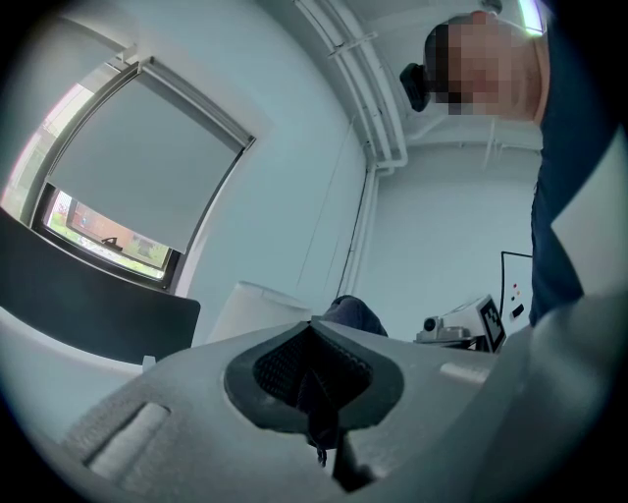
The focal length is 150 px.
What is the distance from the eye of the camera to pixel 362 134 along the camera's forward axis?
133.0cm

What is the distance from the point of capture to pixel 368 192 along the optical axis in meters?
1.435

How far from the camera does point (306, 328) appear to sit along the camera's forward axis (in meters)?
0.094

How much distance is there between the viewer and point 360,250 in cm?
129.3

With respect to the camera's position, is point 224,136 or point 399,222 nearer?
point 224,136

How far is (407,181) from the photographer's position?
1508 millimetres

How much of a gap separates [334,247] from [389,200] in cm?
100.5

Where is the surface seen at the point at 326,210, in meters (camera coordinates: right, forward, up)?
(0.080, 0.976, 0.268)

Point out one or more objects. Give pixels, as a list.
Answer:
- cloth (354, 311)
- shade (250, 309)

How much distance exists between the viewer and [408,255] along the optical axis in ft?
4.095

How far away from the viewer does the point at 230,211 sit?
47.4 centimetres

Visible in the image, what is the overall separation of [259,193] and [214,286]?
397 millimetres

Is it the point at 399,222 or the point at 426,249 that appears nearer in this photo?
the point at 426,249

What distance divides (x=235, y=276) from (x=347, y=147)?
1.341 m

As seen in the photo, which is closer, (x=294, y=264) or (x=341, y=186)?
(x=294, y=264)

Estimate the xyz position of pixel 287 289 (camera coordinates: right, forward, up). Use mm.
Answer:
(-140, 760, -205)

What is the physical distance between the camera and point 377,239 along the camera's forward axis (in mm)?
1475

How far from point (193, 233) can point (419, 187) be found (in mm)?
2021
